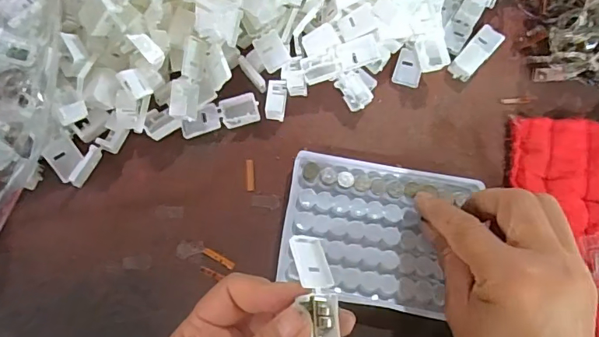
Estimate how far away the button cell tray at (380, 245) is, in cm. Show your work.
Edges: (297, 152), (485, 188)
Physical span ≈ 12.5 cm
Span in pixels = √((485 - 297)² + (188 - 152)²) = 191 px
Focal length ≈ 470 px
Distance from the camera = focal length × physical span / span in pixels = 470 × 12.5 / 191 = 30.8 cm
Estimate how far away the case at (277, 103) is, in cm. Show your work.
Edges: (278, 79), (273, 120)
Physical span ≈ 2.9 cm
Span in pixels = √((278 - 273)² + (120 - 79)²) = 41 px
Distance from the camera = focal length × physical span / span in pixels = 470 × 2.9 / 41 = 33.2 cm
